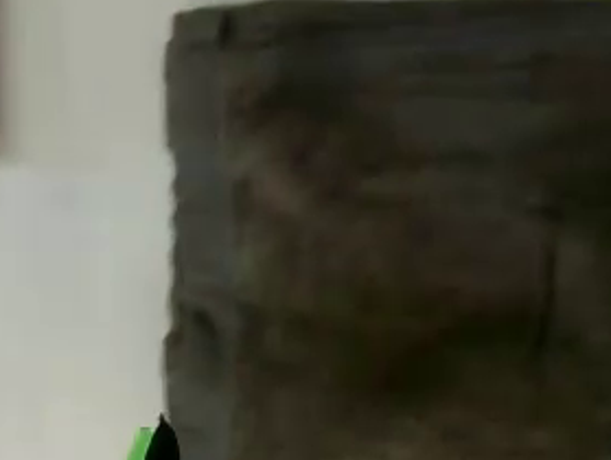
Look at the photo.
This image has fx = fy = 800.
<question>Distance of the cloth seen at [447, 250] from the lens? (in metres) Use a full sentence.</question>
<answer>From where the picture was taken, the cloth seen at [447, 250] is about 0.210 metres away.</answer>
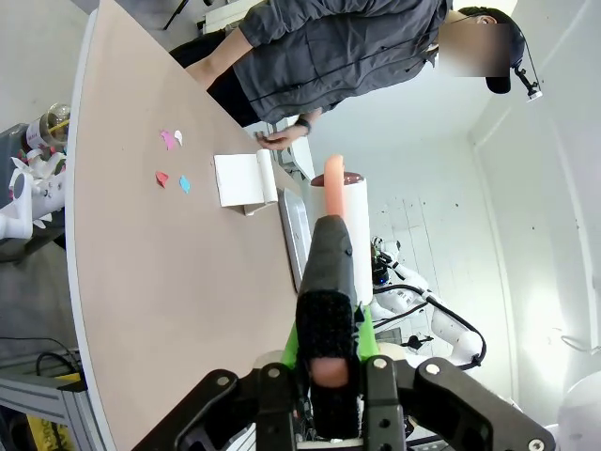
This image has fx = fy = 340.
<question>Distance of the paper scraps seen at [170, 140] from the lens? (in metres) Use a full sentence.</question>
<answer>From where the picture was taken, the paper scraps seen at [170, 140] is about 0.460 metres away.</answer>
